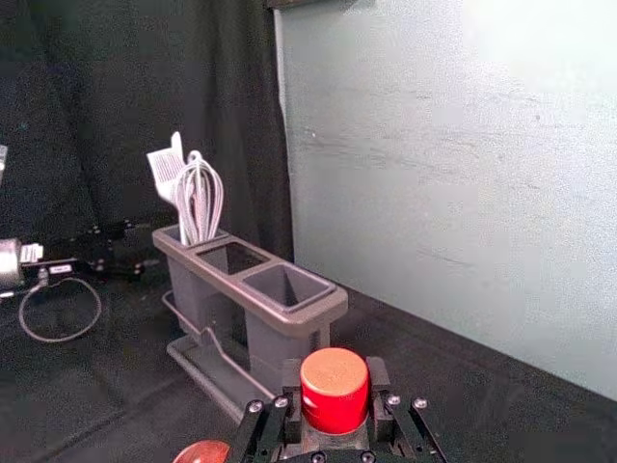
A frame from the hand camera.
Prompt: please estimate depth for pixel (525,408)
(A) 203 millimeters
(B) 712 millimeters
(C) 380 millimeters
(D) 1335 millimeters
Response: (C)

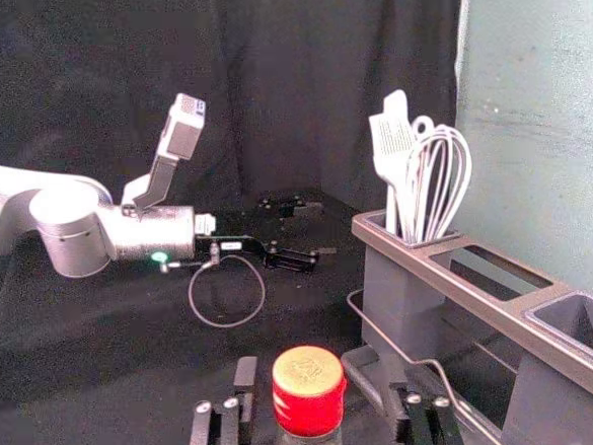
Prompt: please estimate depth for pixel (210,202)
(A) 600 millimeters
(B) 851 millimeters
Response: (B)

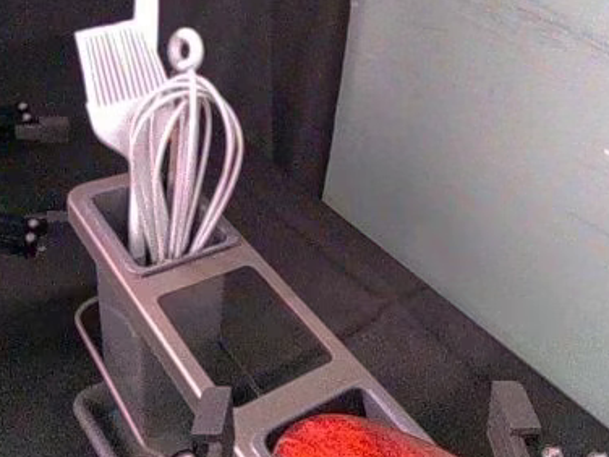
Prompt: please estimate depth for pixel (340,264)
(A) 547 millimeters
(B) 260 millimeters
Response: (A)

